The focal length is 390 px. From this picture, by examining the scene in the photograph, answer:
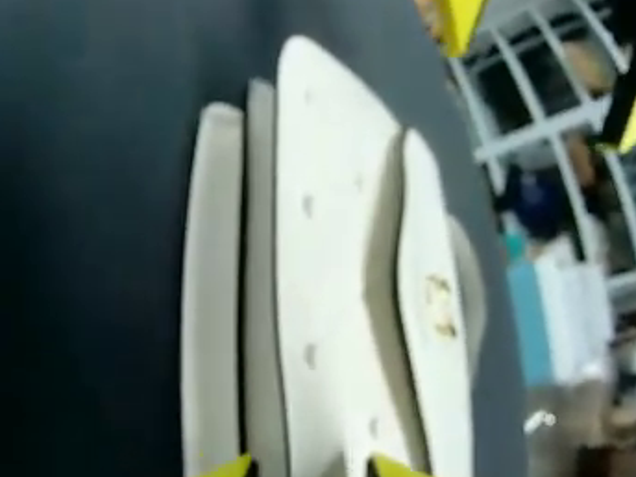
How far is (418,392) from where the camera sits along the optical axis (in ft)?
0.445

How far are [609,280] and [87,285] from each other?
108.50 inches

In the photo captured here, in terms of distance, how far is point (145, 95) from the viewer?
162 mm

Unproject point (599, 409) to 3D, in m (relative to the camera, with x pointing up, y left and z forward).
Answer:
(-1.430, -2.640, 2.697)

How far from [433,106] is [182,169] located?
340 millimetres

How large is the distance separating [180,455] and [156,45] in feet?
0.629

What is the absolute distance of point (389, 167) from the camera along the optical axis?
0.181 meters

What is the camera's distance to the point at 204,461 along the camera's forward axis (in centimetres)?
11.8

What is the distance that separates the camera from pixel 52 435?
0.093 m

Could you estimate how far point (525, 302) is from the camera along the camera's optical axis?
1.498 m

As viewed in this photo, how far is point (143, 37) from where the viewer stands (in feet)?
0.562

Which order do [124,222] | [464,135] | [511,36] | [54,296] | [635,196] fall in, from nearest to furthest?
[54,296] → [124,222] → [464,135] → [635,196] → [511,36]

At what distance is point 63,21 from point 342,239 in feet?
0.559

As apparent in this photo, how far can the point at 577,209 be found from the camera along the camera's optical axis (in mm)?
2294

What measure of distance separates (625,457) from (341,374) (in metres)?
4.048

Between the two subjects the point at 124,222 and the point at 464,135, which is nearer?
the point at 124,222

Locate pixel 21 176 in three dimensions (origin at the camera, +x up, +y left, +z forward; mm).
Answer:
(28, 106, 113)

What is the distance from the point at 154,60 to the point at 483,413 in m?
0.351

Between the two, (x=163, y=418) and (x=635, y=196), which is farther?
(x=635, y=196)

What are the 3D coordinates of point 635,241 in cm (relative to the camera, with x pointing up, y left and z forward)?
(9.6, -203.3, 194.3)

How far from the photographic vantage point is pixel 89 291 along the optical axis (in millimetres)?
120

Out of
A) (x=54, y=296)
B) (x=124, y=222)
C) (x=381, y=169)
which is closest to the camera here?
(x=54, y=296)
